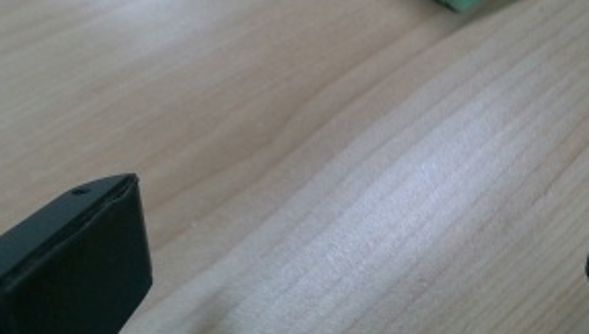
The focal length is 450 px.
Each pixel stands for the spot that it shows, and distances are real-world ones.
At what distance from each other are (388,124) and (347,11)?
5.7 centimetres

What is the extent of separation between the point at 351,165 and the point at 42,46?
12.6 centimetres

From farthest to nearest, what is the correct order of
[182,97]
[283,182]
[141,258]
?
[182,97] > [283,182] > [141,258]

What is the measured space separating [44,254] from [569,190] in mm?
137

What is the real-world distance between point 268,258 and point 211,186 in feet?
0.100

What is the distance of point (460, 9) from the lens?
17.2 cm

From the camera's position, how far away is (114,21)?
18.4cm

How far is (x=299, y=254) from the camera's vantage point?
0.418ft

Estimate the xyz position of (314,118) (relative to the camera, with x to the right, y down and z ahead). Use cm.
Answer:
(0.7, -1.6, 15.2)

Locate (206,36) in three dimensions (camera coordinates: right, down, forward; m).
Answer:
(-0.032, -0.049, 0.176)

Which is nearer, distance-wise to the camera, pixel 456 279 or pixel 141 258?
pixel 141 258

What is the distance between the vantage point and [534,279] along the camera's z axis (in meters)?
0.117

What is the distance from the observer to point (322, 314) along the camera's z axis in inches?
4.65

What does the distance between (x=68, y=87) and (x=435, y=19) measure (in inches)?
5.40

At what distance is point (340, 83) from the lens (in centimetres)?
15.9

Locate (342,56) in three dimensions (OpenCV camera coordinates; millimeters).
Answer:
(18, -40, 166)

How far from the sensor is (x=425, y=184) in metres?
0.136

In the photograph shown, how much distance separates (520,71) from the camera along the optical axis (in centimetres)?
15.7

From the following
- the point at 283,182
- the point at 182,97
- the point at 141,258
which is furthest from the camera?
the point at 182,97

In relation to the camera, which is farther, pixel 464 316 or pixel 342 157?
pixel 342 157

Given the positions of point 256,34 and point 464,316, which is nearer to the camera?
point 464,316

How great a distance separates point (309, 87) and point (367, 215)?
0.053 m

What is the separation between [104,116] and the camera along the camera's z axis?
160 millimetres
